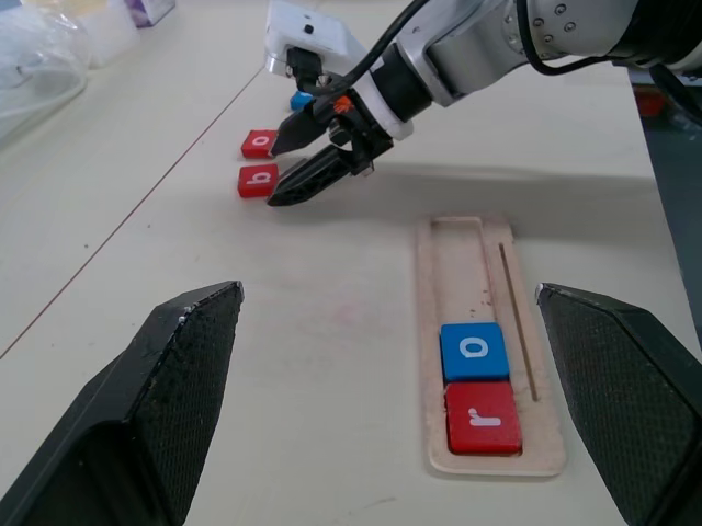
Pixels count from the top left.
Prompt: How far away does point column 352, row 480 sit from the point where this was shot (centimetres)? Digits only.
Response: 18

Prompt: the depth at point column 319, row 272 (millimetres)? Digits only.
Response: 264

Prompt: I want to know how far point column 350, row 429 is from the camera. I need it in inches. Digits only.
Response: 8

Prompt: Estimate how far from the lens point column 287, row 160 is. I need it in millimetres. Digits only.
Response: 348

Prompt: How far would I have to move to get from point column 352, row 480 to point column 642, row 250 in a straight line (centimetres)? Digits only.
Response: 22

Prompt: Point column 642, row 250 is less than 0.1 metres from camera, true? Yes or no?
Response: No

